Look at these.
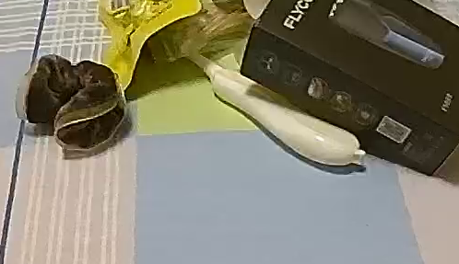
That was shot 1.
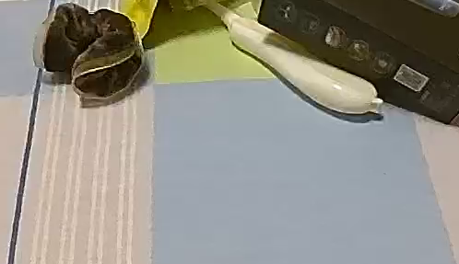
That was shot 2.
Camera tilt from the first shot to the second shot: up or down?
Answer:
down
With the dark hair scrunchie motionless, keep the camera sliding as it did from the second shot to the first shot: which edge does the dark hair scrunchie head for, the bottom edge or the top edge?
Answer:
the bottom edge
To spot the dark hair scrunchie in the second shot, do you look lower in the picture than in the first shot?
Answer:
no
